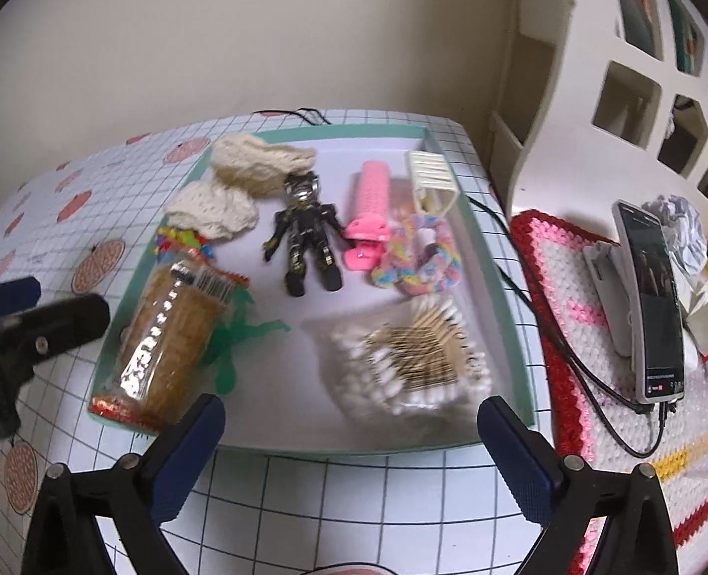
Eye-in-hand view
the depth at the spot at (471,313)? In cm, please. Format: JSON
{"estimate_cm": 17.9}
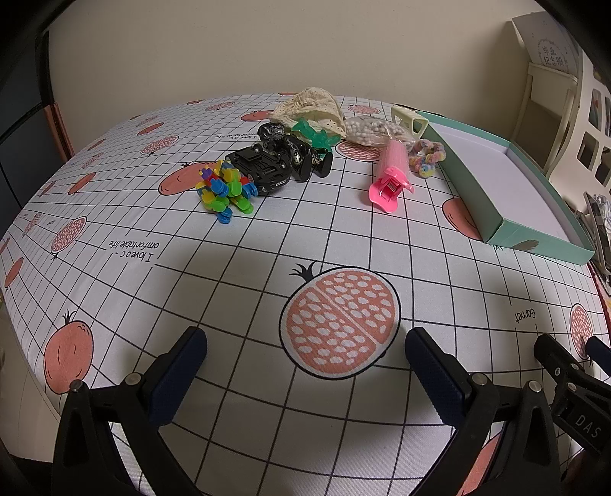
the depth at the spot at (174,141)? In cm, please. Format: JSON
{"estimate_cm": 29.9}
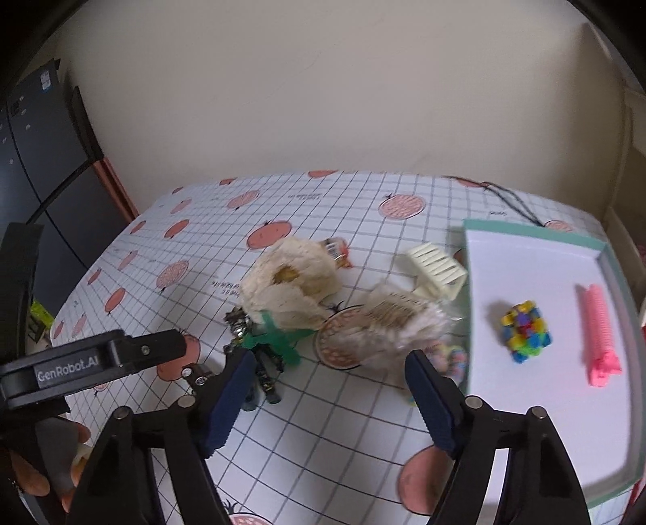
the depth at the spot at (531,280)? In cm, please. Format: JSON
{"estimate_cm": 19.8}
